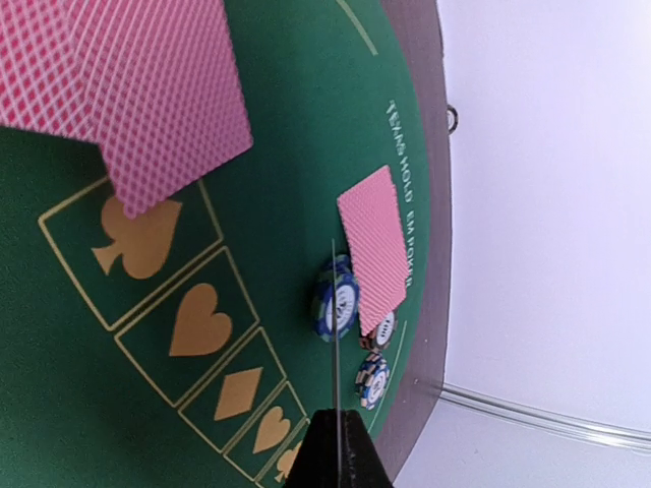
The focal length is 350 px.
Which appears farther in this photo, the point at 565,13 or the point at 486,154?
the point at 486,154

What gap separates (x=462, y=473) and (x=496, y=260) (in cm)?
41.3

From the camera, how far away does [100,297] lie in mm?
89

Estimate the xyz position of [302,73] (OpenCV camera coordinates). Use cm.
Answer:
(-1.3, -7.7, 14.6)

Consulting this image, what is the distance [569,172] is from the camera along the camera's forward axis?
328 mm

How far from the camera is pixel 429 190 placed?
314 millimetres

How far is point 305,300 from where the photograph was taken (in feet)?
0.587

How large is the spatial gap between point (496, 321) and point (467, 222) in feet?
0.607

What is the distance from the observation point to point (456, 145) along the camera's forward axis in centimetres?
39.6

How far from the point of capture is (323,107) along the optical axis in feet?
0.538

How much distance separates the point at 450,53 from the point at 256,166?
1.035 feet

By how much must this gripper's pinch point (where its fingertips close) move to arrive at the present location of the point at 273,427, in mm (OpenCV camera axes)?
(-34, 50, 81)

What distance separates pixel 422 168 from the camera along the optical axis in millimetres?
291

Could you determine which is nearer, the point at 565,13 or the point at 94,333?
the point at 94,333

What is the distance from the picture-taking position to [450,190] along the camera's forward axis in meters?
0.388

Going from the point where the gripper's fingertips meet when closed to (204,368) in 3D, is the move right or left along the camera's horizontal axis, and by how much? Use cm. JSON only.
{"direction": "left", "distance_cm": 5.3}

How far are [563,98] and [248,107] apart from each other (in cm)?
34.1

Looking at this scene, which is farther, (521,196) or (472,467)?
(472,467)

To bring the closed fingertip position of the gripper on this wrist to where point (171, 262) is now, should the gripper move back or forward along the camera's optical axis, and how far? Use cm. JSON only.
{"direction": "forward", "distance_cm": 1.8}

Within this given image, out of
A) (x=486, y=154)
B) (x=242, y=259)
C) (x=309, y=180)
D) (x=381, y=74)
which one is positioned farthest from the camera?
(x=486, y=154)

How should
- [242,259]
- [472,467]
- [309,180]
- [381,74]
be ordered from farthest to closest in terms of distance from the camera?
[472,467] → [381,74] → [309,180] → [242,259]

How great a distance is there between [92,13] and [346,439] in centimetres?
12.5

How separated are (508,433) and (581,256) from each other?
16.27 inches

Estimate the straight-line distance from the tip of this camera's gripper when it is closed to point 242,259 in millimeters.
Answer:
75

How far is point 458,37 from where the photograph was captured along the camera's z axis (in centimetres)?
31.8

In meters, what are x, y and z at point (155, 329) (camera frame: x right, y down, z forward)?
(-0.061, 0.031, 0.107)

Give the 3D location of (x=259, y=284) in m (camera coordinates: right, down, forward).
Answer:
(-0.031, 0.019, 0.149)
